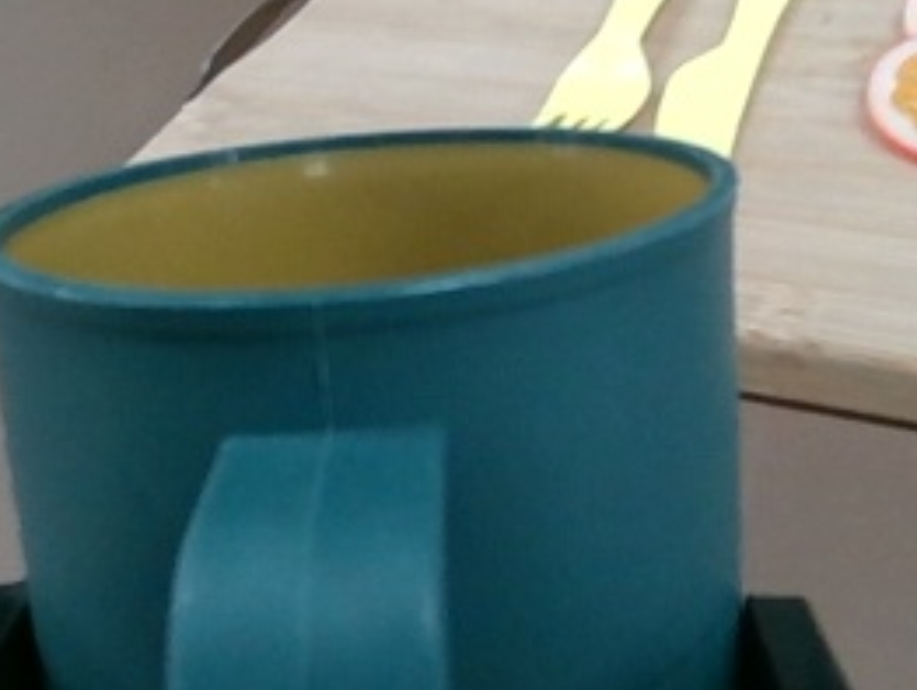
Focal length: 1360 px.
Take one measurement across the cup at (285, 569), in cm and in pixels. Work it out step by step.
Actual size: about 6.9 cm
Edge pixels: (28, 574), (735, 562)
Size in the image = sqrt((735 - 28)^2 + (574 - 562)^2) = 707 px
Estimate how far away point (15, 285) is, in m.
0.121
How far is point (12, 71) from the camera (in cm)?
47.2
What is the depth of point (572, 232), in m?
0.166
